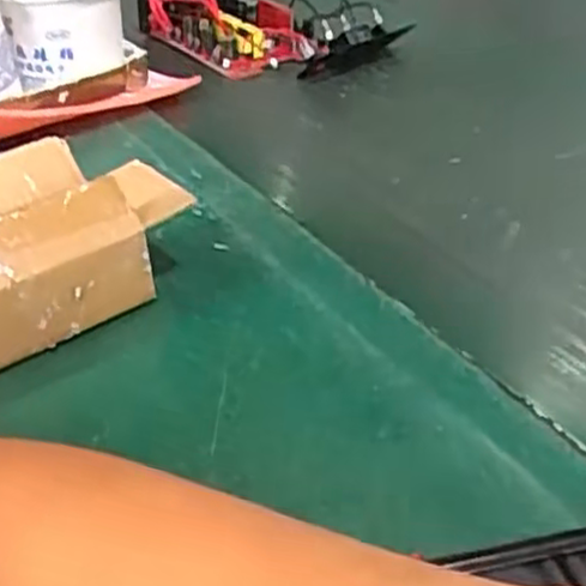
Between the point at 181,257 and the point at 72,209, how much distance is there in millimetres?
106

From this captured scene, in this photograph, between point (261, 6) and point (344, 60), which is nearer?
point (344, 60)

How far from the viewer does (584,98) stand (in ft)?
3.369

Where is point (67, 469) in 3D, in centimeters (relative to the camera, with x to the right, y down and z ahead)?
(-8.0, 6.3, 30.6)

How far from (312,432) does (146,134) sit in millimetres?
399

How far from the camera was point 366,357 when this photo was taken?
0.498 m

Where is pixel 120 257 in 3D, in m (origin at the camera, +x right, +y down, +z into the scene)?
(-0.103, -0.021, 0.512)

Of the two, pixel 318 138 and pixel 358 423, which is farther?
pixel 318 138

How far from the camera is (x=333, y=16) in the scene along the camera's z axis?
3.024 ft

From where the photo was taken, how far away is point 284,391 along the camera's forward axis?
480 millimetres

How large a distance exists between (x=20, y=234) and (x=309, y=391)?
0.188 meters

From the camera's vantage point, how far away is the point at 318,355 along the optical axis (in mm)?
508

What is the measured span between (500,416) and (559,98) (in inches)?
26.52

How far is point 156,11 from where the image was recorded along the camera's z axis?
0.997 m

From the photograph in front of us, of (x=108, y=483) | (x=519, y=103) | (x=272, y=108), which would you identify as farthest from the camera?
(x=519, y=103)

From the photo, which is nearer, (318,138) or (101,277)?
(101,277)

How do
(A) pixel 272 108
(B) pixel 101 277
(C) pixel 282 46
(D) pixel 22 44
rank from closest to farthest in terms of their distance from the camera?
(B) pixel 101 277 → (D) pixel 22 44 → (A) pixel 272 108 → (C) pixel 282 46

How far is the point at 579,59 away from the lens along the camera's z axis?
1.031 m

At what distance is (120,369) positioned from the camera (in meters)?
0.500

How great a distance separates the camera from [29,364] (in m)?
0.501

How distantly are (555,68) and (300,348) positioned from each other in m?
0.675

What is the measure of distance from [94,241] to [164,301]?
72mm

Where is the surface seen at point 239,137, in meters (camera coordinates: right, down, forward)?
(-0.056, -0.161, 0.889)
